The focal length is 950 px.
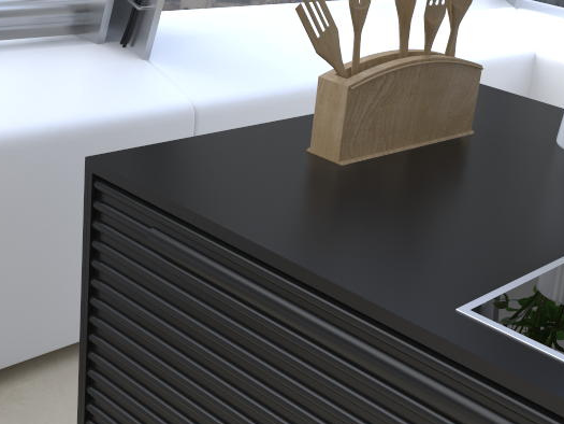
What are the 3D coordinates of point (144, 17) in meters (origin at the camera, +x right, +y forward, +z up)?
(-0.36, 2.51, 0.51)

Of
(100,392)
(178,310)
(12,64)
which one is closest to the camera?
(178,310)

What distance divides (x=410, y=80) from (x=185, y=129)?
105cm

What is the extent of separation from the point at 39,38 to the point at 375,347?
1.76m

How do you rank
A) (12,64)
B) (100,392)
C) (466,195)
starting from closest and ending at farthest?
(466,195), (100,392), (12,64)

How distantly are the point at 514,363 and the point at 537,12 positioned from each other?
10.6 feet

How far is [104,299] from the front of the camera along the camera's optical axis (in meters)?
1.42

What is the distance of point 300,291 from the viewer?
3.65 feet

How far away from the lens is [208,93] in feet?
8.30

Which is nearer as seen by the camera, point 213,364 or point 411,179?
point 213,364

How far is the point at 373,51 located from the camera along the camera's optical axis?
10.2 ft

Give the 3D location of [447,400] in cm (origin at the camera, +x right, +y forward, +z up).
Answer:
(17, 99, -20)

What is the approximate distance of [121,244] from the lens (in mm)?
1363

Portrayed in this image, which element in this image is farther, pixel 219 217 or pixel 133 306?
pixel 133 306

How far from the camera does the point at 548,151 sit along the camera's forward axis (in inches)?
64.0

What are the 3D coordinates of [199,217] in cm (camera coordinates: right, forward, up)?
(-10, 121, -1)

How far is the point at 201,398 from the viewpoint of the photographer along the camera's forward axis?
1303 millimetres

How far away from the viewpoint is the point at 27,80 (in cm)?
230

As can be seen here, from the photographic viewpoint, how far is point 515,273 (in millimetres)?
1136

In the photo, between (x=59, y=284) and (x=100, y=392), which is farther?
(x=59, y=284)

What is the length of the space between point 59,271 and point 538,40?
2.23 meters

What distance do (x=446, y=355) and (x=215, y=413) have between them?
16.7 inches

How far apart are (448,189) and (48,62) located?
134 cm
